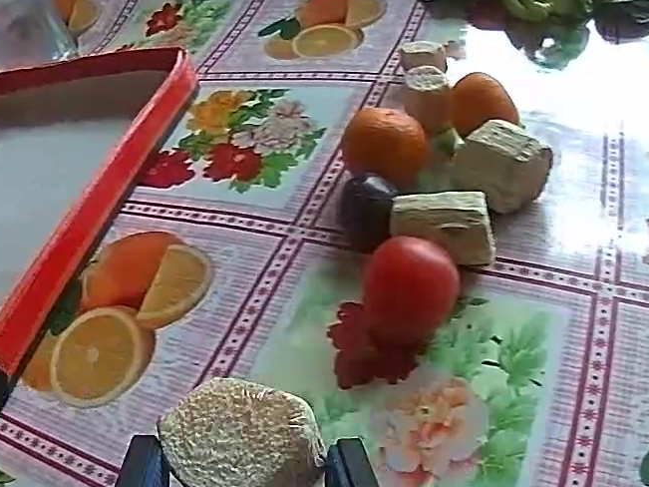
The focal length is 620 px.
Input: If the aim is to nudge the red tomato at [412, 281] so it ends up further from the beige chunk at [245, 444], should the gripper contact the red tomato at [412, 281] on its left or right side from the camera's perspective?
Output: left
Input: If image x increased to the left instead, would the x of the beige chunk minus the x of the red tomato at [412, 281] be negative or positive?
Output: positive
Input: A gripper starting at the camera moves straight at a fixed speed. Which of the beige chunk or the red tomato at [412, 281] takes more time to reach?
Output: the red tomato
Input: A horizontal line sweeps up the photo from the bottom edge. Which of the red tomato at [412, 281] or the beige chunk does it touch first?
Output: the beige chunk
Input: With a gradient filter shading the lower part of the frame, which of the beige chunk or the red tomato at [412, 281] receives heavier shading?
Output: the beige chunk
